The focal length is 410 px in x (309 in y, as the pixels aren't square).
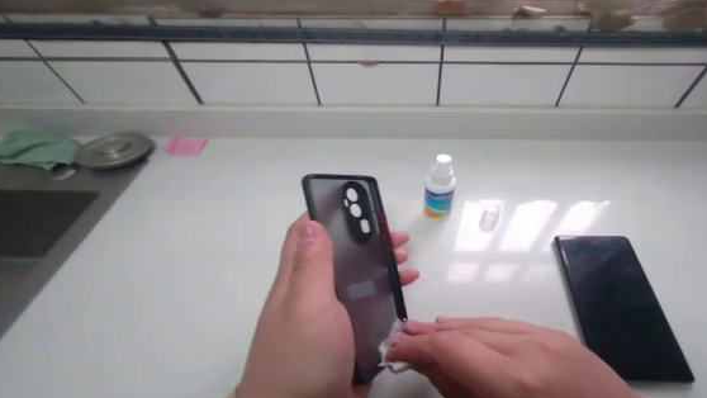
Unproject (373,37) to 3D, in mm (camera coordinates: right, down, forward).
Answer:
(22, -226, 409)

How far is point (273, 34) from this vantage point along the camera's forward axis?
1.387ft

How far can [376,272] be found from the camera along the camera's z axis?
0.30 meters

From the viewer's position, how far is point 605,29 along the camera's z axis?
1.196 ft

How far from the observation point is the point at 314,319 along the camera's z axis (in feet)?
0.72

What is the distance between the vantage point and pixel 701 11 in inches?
13.19

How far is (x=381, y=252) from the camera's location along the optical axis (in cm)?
30.8

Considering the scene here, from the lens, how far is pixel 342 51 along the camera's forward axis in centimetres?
43.5

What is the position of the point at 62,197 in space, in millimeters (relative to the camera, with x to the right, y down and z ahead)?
(-336, -6, 533)

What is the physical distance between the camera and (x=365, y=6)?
0.39 metres

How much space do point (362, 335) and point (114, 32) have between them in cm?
47.0

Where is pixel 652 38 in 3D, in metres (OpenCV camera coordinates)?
(0.311, -0.222, 0.366)

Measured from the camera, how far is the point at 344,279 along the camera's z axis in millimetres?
271
